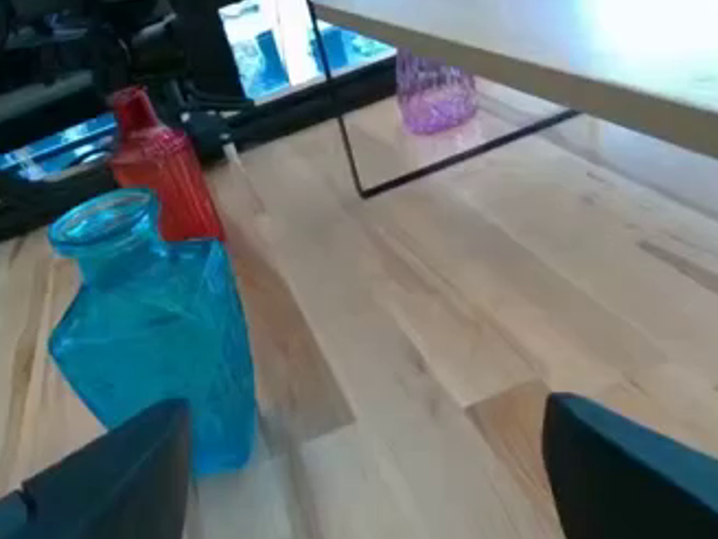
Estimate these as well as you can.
(1) How much farther from the viewer is the spot at pixel (607, 161) than the spot at pixel (224, 261)? Reply in plain English.
Solution: The range offset of the spot at pixel (607, 161) beyond the spot at pixel (224, 261) is 7.0 inches.
(2) I need to know: is the spot at pixel (219, 428) over 20 inches from the camera? True or false?
Solution: false
(3) Can you tell if the spot at pixel (633, 288) is closer to the camera than the spot at pixel (235, 483)? True or false?
Solution: false
(4) What is the distance between the camera and the spot at pixel (633, 342)? Reply in plain English.
Solution: The estimated depth of the spot at pixel (633, 342) from the camera is 13.0 inches.
(5) From this vantage point, how far off is the spot at pixel (75, 474)? Reply in plain English.
Solution: The camera's distance to the spot at pixel (75, 474) comes out to 2.9 inches.
(6) How much is the distance from the spot at pixel (633, 342) to the spot at pixel (607, 161)? Reply in plain English.
Solution: The straight-line distance between the spot at pixel (633, 342) and the spot at pixel (607, 161) is 7.8 inches.
